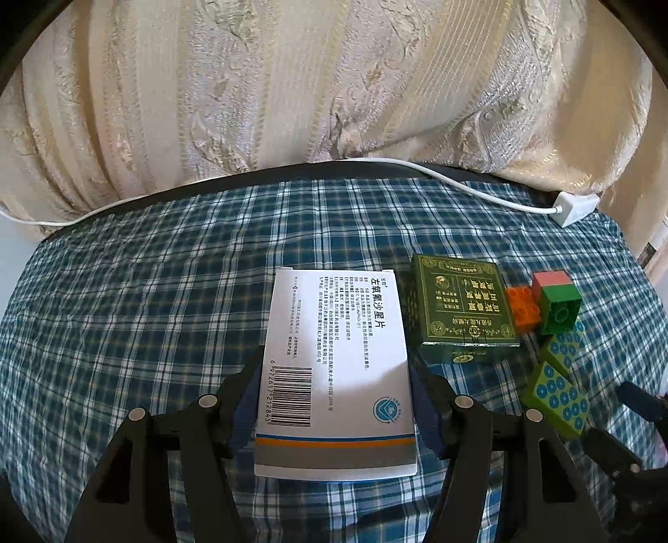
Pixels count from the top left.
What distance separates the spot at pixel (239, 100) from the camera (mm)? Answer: 224mm
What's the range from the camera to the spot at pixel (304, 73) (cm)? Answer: 20.6cm
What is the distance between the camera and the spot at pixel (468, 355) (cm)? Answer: 13.1cm
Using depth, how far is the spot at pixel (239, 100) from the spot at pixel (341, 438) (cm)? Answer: 32.0cm
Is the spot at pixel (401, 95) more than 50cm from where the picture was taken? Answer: No
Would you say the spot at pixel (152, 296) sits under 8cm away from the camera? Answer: No
